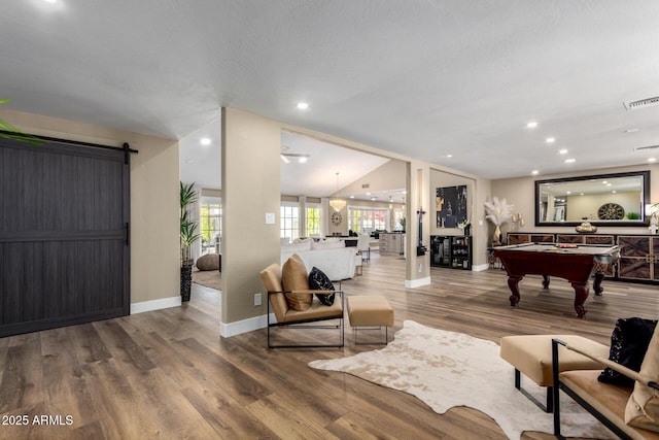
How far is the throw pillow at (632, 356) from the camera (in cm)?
153.5
